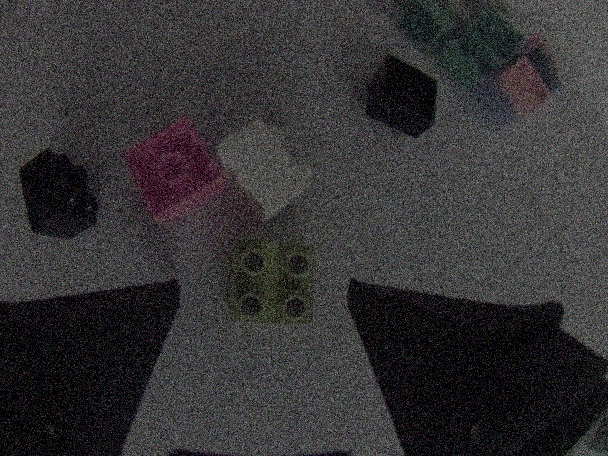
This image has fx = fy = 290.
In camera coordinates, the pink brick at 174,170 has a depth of 10 centimetres.
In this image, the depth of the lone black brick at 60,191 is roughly 8 centimetres.
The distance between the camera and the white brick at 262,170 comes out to 10 centimetres.
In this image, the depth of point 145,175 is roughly 10 centimetres.
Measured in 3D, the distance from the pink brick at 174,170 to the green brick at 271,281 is 6 centimetres.
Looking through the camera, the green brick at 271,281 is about 10 centimetres away.
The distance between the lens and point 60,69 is 11 centimetres.
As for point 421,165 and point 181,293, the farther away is point 421,165.
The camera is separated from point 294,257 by 11 centimetres.
